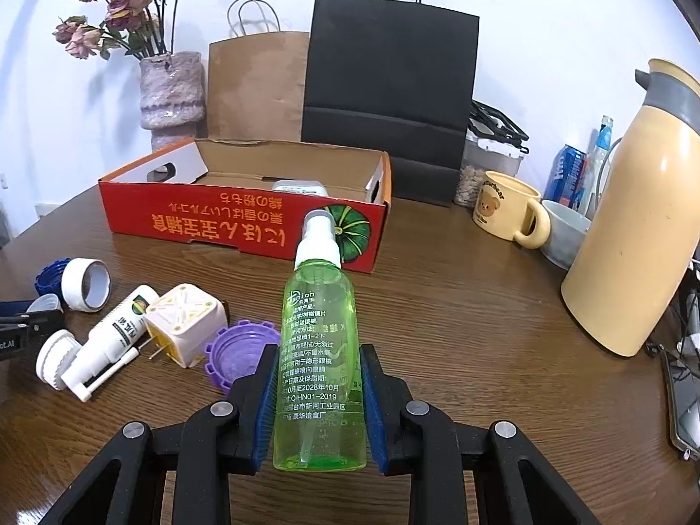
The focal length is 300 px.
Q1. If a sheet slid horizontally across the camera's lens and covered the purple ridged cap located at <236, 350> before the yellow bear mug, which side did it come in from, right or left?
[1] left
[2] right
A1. 1

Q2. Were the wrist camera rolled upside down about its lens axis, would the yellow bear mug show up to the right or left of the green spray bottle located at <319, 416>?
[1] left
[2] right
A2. 1

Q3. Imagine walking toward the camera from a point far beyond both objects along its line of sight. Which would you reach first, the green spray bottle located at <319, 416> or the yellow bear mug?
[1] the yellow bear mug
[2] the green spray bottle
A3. 1

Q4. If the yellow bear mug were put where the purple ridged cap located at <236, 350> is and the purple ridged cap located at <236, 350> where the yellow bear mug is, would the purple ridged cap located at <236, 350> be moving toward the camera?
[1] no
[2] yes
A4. 1

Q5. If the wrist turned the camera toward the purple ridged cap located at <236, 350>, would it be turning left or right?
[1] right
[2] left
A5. 2

